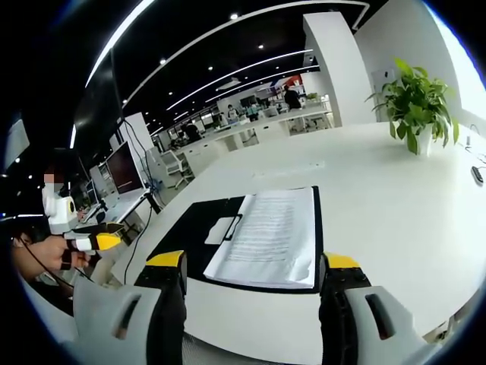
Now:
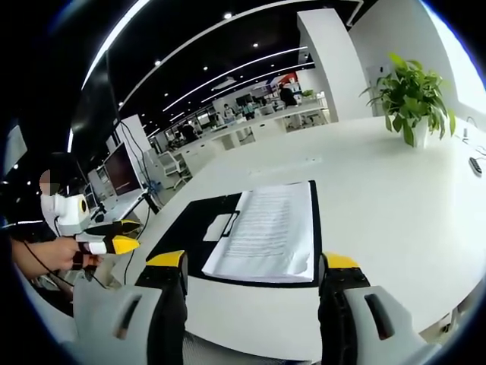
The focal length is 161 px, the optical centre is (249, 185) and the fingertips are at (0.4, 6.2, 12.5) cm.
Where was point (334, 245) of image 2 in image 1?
[335, 248]
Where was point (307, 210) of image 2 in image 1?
[310, 216]
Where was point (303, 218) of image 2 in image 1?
[306, 224]
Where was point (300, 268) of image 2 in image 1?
[302, 275]
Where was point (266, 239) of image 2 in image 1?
[269, 244]
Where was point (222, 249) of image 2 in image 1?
[224, 253]
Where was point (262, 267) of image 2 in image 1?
[264, 272]
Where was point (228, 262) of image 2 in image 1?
[230, 266]
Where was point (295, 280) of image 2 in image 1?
[297, 286]
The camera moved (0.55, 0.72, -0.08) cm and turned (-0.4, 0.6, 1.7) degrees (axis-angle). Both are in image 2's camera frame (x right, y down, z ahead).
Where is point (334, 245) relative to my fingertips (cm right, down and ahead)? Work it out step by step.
Same point in image 1: (335, 248)
Lens distortion: too large to triangulate
Depth by eye ≈ 24.4 cm
Right of the camera ≈ 15.3 cm
Down from the camera ≈ 10.8 cm
From the fingertips = (right, down, depth) - fingertips = (15.3, 10.8, 24.4) - (0.4, 6.2, 12.5) = (14.9, 4.6, 11.9) cm
Would closing now pinch that exact spot? no
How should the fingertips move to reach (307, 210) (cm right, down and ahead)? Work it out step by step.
Same point in image 1: (310, 216)
Lens distortion: small
Without the rotation = (310, 216) rotated by (0.4, -0.6, -1.7) degrees = (309, 213)
Disparity in y = 213 - 210 = 3 px, too small to triangulate
Depth by eye ≈ 34.5 cm
Right of the camera ≈ 13.3 cm
Down from the camera ≈ 5.5 cm
From the fingertips = (right, down, depth) - fingertips = (13.3, 5.5, 34.5) - (0.4, 6.2, 12.5) = (12.9, -0.7, 22.0) cm
Would closing now pinch that exact spot? no
